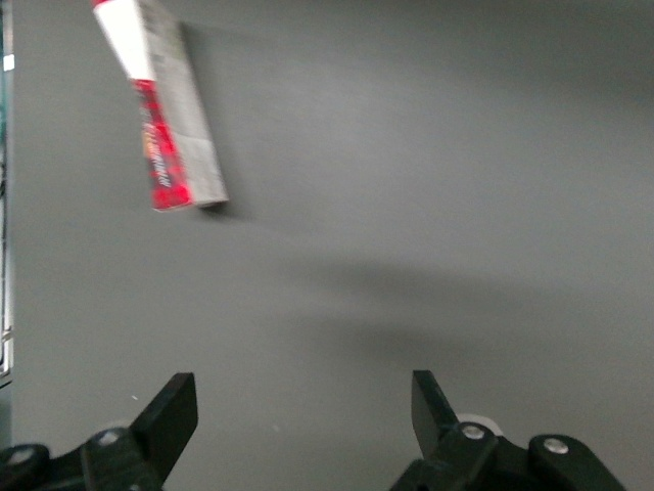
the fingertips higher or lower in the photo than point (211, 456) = higher
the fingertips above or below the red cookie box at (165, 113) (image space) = below
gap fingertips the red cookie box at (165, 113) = 32.5 centimeters
